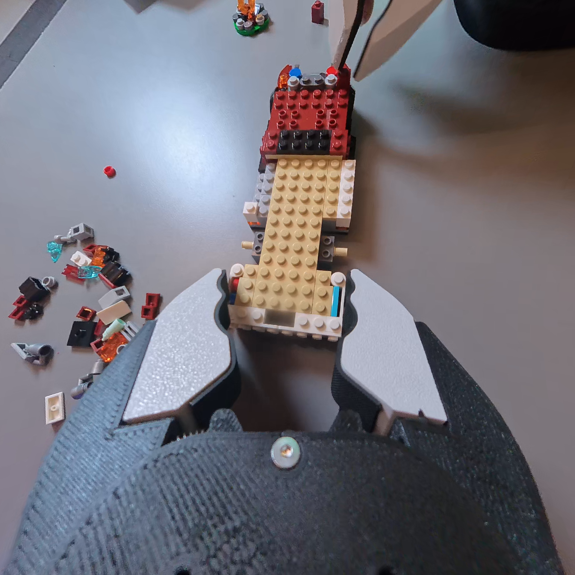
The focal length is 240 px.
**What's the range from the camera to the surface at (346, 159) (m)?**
Roughly 0.148 m from the viewpoint.

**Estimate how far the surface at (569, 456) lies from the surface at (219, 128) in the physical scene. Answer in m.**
I'd say 0.287 m.

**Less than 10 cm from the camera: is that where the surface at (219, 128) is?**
nope

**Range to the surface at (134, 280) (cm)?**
The camera is 16.6 cm from the surface at (134, 280).

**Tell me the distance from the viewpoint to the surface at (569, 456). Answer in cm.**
It's roughly 11.0 cm from the lens.

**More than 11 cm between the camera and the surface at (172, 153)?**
yep

